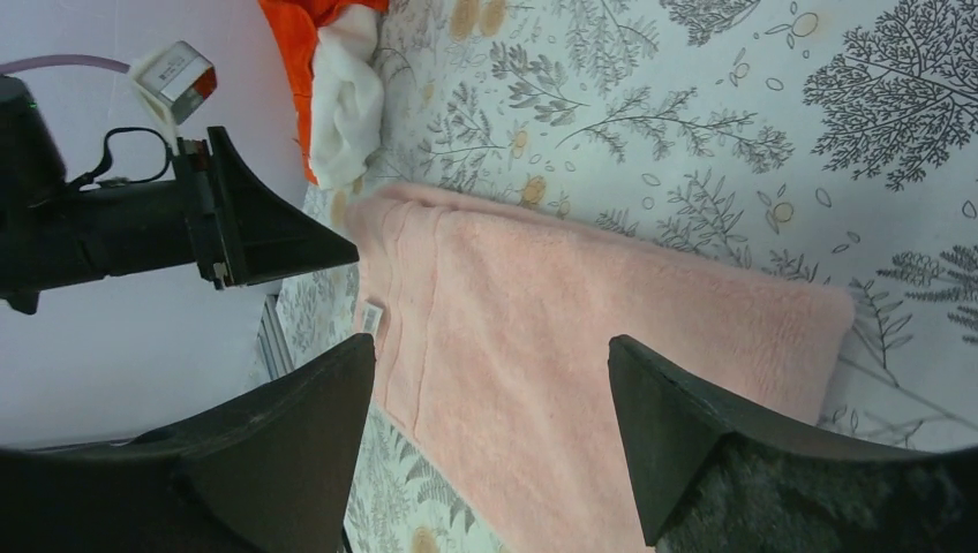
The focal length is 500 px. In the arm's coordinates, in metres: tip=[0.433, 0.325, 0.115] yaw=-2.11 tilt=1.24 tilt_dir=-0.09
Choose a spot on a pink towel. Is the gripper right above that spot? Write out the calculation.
Pink towel: at (508, 288)
Where the gripper would land: (690, 344)
Gap right in the picture ≈ -0.103 m
Gap up in the picture ≈ 0.033 m
Picture right, in the arm's axes = (cos(yaw), sin(yaw)) = (cos(-2.11), sin(-2.11)) = (-0.513, -0.858)
Picture up, in the arm's axes = (-sin(yaw), cos(yaw)) = (0.858, -0.513)
Move = gap right · picture right + gap up · picture up = -0.103 · (-0.513, -0.858) + 0.033 · (0.858, -0.513) = (0.081, 0.071) m
New position = tip + move = (0.433, 0.325) + (0.081, 0.071) = (0.514, 0.396) m
Length of the move = √(0.081² + 0.071²) = 0.108 m
Lined up (within 0.02 m)? 0.108 ≥ 0.02, so no
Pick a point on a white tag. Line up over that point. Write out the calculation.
White tag: at (371, 311)
Where the gripper would land: (690, 344)
Gap right in the picture ≈ -0.283 m
Gap up in the picture ≈ 0.030 m
Picture right, in the arm's axes = (cos(yaw), sin(yaw)) = (cos(-2.11), sin(-2.11)) = (-0.513, -0.858)
Picture up, in the arm's axes = (-sin(yaw), cos(yaw)) = (0.858, -0.513)
Move = gap right · picture right + gap up · picture up = -0.283 · (-0.513, -0.858) + 0.030 · (0.858, -0.513) = (0.171, 0.227) m
New position = tip + move = (0.433, 0.325) + (0.171, 0.227) = (0.604, 0.552) m
Length of the move = √(0.171² + 0.227²) = 0.284 m
Lined up before moving (within 0.02 m)? 0.284 ≥ 0.02, so no
